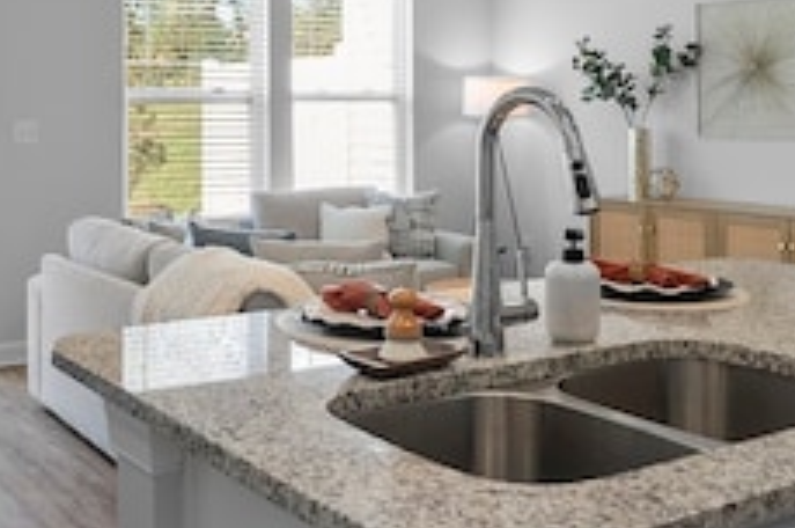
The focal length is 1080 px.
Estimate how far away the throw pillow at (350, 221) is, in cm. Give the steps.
Edges: (319, 223), (388, 224)
Real size ~ 36.3 cm
Apparent size = sqrt((388 - 319)**2 + (224 - 223)**2) = 69 px
Depth = focal length * real size / apparent size = 1080 * 36.3 / 69 = 568.2 cm
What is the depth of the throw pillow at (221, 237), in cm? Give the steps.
Edges: (189, 228), (252, 239)
Real size ~ 29.7 cm
Apparent size = sqrt((252 - 189)**2 + (239 - 228)**2) = 64 px
Depth = focal length * real size / apparent size = 1080 * 29.7 / 64 = 501.2 cm
